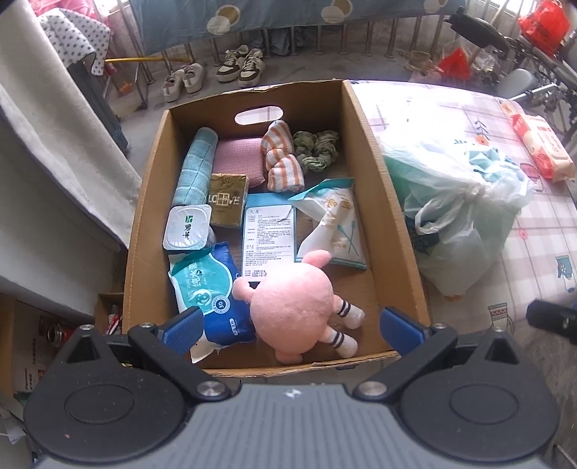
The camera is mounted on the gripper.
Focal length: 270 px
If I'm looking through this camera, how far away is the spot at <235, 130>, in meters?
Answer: ~0.431 m
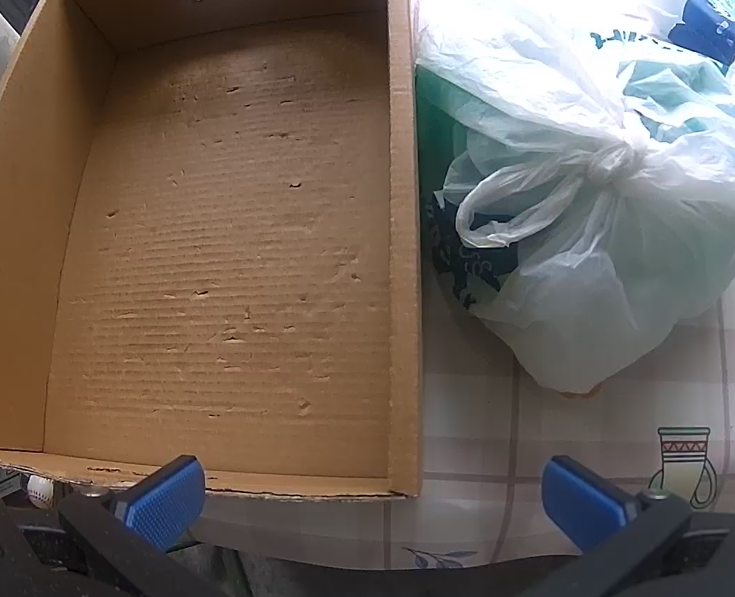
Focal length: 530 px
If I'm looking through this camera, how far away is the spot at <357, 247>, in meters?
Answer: ~0.333 m
